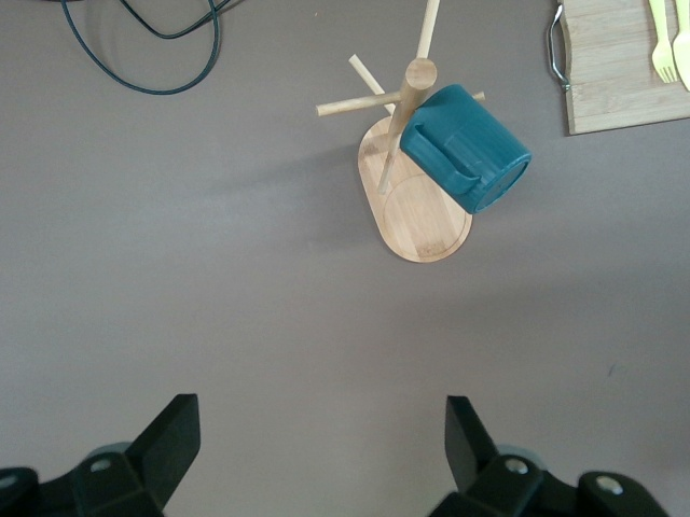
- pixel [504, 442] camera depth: 65 centimetres
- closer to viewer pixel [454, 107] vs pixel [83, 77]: Pixel [454, 107]
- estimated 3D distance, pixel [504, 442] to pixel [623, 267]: 32 centimetres
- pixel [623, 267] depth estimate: 62 centimetres
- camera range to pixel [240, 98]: 61 centimetres
